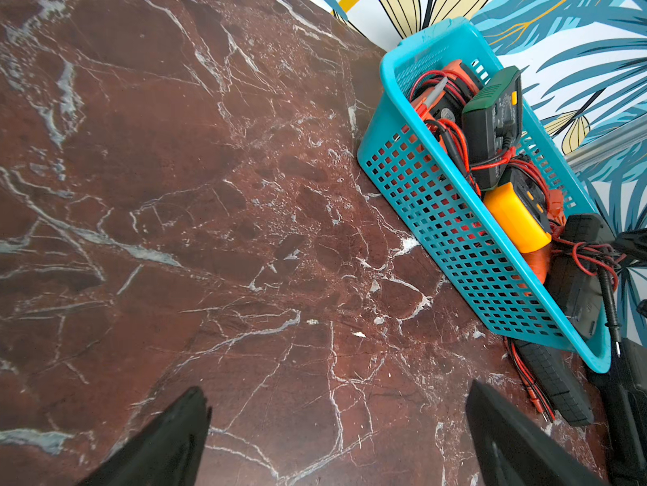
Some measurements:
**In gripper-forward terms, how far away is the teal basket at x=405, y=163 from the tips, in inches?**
8.3 inches

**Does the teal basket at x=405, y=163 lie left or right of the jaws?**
right

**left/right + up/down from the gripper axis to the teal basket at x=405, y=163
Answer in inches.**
2.6 inches to the right; 1.2 inches up

